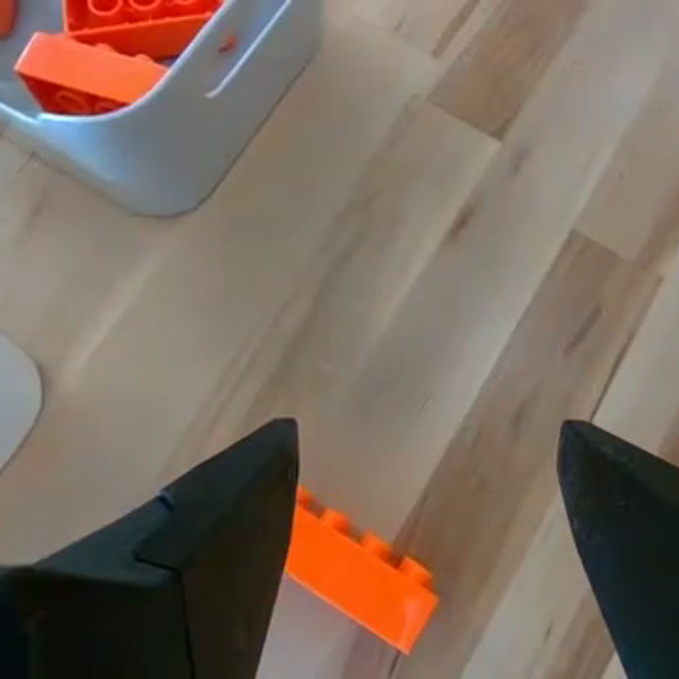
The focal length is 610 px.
the orange block @ <359, 574> L-R distance from jaws: Left 0.018 m.
forward gap from the fingertips along the tool axis to the orange block @ <359, 574>: 0.059 m.
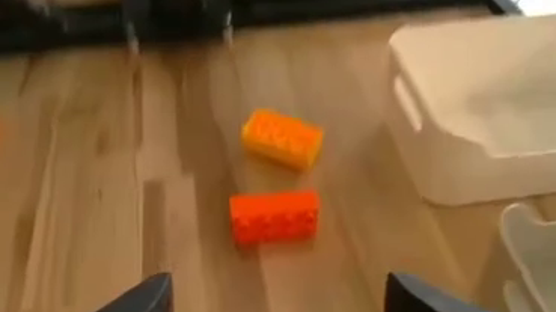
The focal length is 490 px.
forward gap from the fingertips along the tool axis to the orange block @ <274, 214>: 0.237 m.
